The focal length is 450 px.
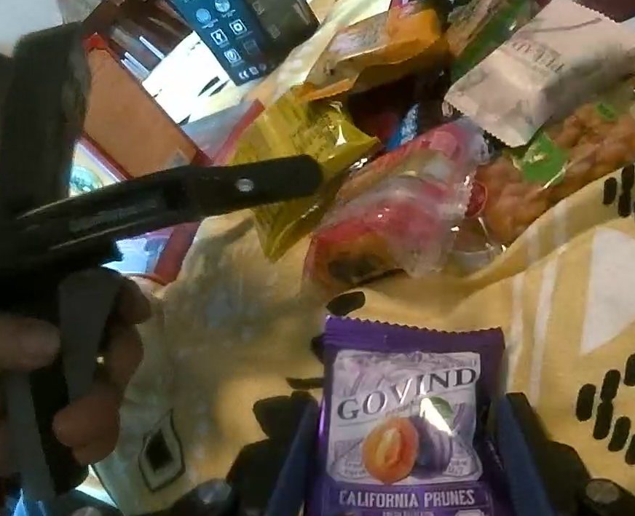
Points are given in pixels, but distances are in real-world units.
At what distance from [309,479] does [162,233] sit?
0.266 metres

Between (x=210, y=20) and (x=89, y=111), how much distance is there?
19.4 cm

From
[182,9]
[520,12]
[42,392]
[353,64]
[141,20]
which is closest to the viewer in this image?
[42,392]

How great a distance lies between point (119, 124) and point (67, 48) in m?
0.152

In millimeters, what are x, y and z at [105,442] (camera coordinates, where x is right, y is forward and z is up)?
(-91, 160, -73)

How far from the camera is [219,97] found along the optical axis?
1.609 feet

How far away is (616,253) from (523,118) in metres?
0.063

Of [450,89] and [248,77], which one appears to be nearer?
[450,89]

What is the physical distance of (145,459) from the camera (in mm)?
209

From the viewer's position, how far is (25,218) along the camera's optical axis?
0.135 metres

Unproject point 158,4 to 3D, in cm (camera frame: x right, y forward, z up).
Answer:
(-83.3, 185.8, 124.7)

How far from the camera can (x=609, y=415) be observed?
88 millimetres

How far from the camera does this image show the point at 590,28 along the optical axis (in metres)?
0.142

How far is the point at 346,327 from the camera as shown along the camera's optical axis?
128 mm

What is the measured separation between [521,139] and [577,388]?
3.68 inches

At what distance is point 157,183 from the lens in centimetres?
14.7

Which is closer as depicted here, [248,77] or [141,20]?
[248,77]

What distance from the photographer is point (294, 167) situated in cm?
18.8

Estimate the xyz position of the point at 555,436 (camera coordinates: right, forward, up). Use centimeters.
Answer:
(5.9, 9.4, -4.5)

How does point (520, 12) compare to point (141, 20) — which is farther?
point (141, 20)

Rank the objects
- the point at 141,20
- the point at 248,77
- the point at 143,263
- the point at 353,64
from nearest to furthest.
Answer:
the point at 353,64, the point at 143,263, the point at 248,77, the point at 141,20

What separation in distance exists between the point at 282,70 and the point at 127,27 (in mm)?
1874

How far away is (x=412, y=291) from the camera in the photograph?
6.19 inches
